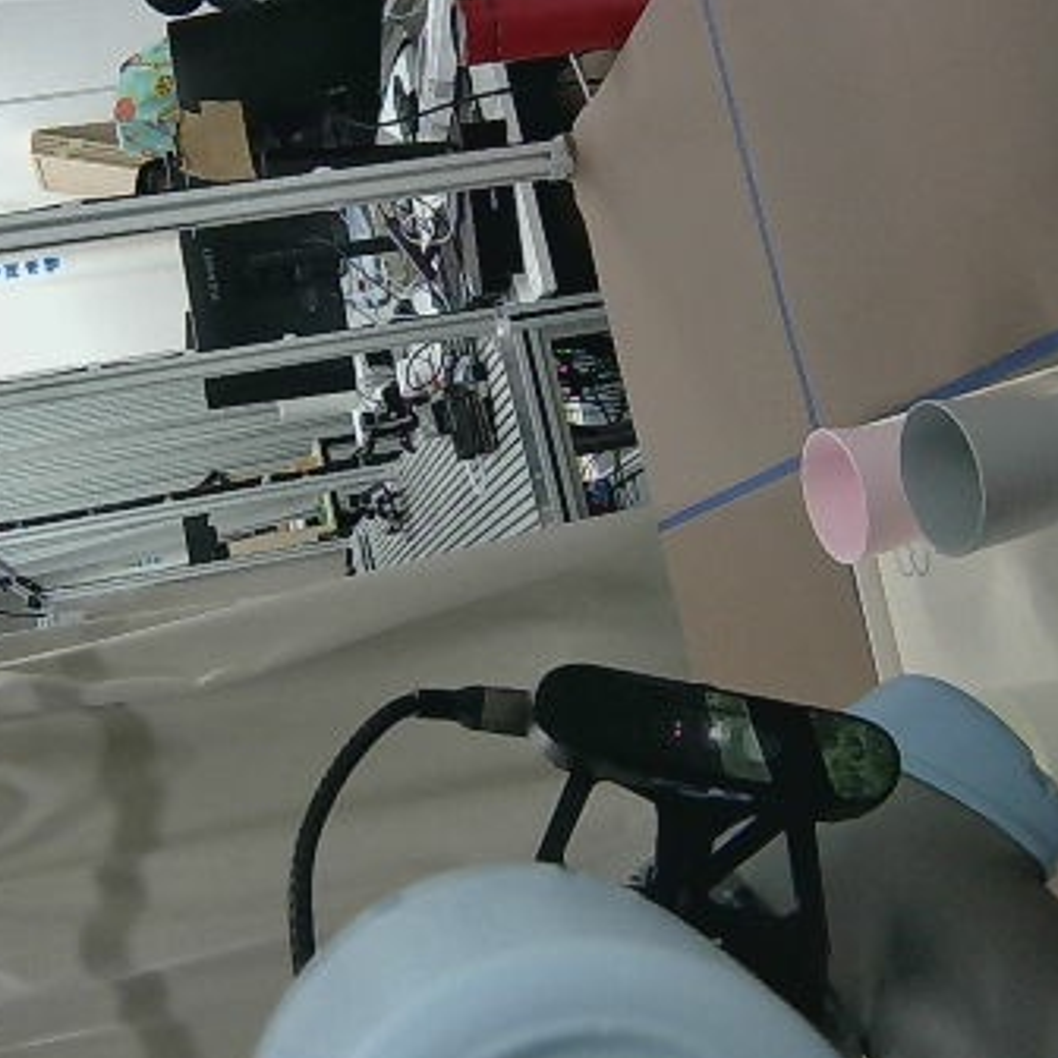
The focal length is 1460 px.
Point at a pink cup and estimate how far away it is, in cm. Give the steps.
Location: (861, 517)
Edge pixels: (848, 430), (868, 554)
Apparent span = sqrt((868 - 848)**2 + (554 - 430)**2) = 126 px
Real span ~ 6.8 cm
Distance = focal length * real span / apparent span = 1460 * 6.8 / 126 = 78.8 cm
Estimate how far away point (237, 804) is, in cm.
185.4
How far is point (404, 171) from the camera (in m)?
1.411
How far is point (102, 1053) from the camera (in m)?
1.783
